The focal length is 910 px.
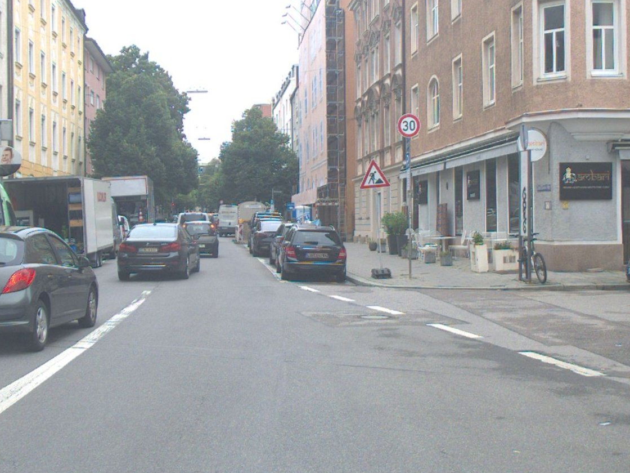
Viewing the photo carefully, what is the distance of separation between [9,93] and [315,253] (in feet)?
94.8

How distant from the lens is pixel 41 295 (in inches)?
438

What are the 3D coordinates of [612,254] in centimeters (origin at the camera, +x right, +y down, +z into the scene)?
(763, 45, 2358)

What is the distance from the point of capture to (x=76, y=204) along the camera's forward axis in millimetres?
28929

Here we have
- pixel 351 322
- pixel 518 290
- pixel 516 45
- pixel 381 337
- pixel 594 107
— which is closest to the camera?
pixel 381 337

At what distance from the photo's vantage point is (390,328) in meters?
13.2

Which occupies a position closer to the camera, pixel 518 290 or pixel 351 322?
pixel 351 322

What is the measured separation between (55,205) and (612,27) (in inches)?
811

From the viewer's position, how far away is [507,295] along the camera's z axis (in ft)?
60.3

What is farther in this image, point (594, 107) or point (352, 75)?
point (352, 75)

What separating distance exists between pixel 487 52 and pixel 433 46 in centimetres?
704

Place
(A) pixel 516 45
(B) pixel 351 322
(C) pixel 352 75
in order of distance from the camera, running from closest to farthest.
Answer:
(B) pixel 351 322 < (A) pixel 516 45 < (C) pixel 352 75

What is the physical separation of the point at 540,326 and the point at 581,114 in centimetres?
1087

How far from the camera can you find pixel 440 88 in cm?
3499

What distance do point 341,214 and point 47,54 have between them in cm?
2208

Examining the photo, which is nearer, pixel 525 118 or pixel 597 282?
pixel 597 282

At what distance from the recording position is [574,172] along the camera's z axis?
76.8 ft

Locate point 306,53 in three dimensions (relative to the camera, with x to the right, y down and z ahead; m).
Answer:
(-0.71, -13.87, 71.98)

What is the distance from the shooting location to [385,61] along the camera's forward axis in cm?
4632

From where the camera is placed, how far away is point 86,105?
7526 centimetres

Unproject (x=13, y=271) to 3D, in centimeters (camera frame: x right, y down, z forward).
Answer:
(-351, 39, 1049)

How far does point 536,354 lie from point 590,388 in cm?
218

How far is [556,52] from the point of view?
23.5 metres
